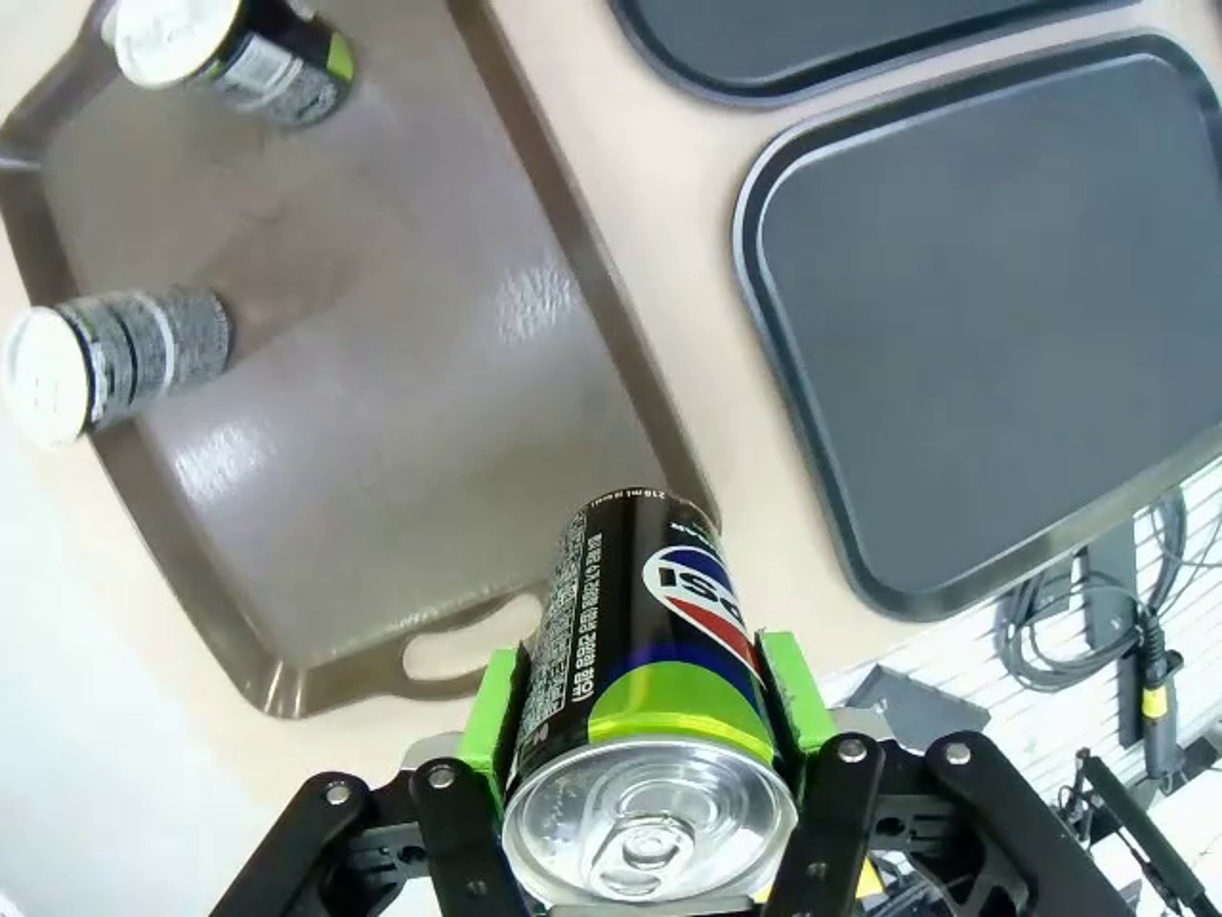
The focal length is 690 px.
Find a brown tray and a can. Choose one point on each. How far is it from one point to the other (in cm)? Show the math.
Brown tray: pixel (440, 386), depth ≈ 31.7 cm
Can: pixel (646, 791), depth ≈ 10.0 cm
Offset across the image ≈ 12.3 cm
Depth offset = 31.7 − 10.0 = 21.7 cm
Straight-line distance = √(offset across the image² + depth offset²) = √(12.3² + 21.7²) = 24.9 cm
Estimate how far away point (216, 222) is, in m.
0.288
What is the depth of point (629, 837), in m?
0.101
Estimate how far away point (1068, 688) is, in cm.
56.1
